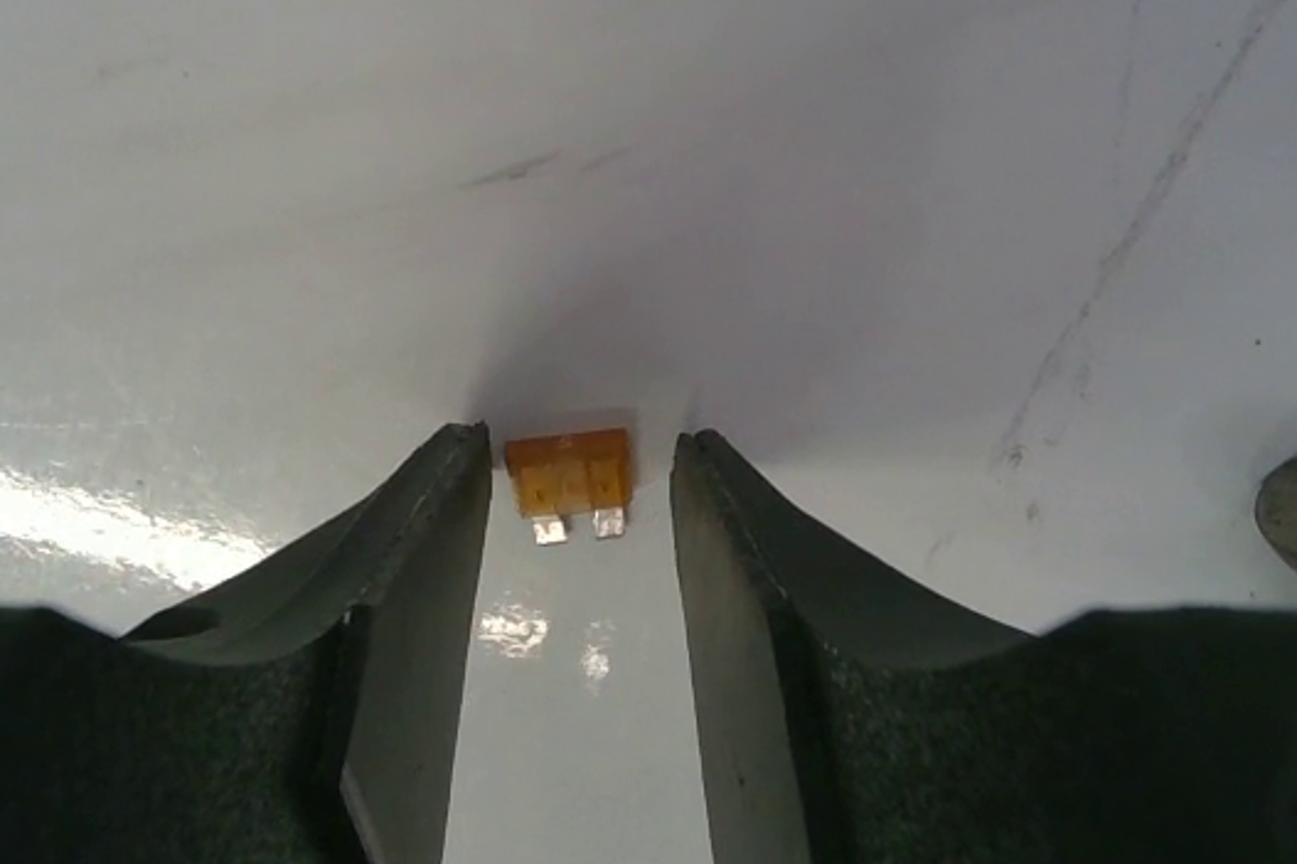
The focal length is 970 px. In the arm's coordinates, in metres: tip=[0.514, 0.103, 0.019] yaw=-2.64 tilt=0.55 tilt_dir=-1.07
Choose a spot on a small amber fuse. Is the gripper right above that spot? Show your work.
Small amber fuse: pixel (567, 476)
Where the gripper would land: (561, 445)
Offset right in the picture ~ 0.001 m
Offset up in the picture ~ -0.004 m
Picture right, in the arm's axes = (cos(yaw), sin(yaw)) = (cos(-2.64), sin(-2.64)) = (-0.877, -0.481)
Picture up, in the arm's axes = (-sin(yaw), cos(yaw)) = (0.481, -0.877)
Move = offset right * picture right + offset up * picture up = 0.001 * (-0.877, -0.481) + (-0.004) * (0.481, -0.877) = (-0.003, 0.003) m
Goal = tip + move = (0.514, 0.103) + (-0.003, 0.003) = (0.511, 0.106) m
Distance to move = sqrt((-0.003)**2 + 0.003**2) = 0.004 m
Lined up (within 0.02 m)? 0.004 < 0.02, so yes
